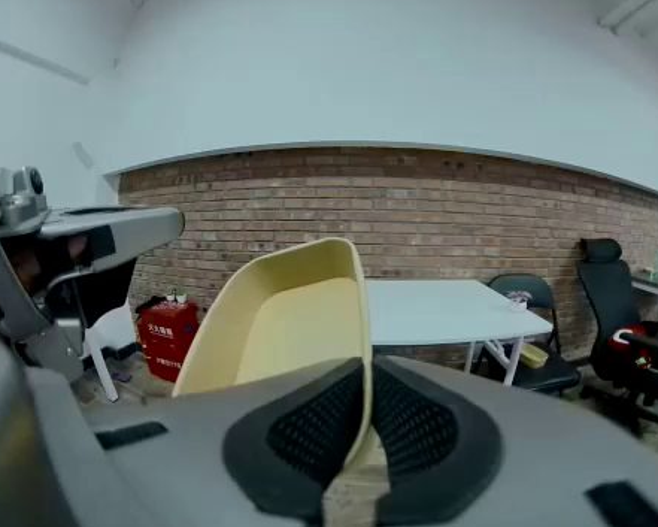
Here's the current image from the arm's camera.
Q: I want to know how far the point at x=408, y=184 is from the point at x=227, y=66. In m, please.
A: Just about 1.198 m.
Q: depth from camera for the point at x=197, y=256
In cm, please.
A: The depth is 135.5 cm.
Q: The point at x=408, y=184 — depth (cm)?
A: 104.6 cm.
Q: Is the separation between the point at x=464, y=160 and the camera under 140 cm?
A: Yes
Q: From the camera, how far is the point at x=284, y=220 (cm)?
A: It's 120.3 cm away.
